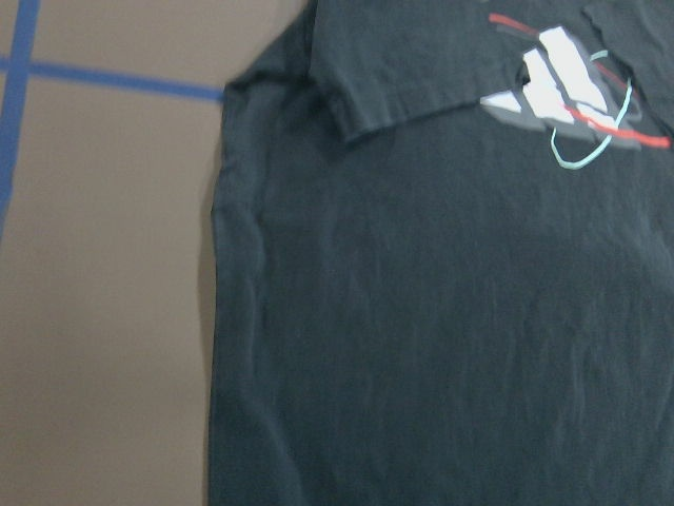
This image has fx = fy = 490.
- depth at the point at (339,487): 24.6 centimeters
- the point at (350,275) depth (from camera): 27.8 centimeters
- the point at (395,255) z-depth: 29.3 centimeters
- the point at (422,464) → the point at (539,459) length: 7.8 centimeters
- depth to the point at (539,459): 29.0 centimeters
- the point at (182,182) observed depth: 26.5 centimeters
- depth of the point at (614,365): 33.0 centimeters
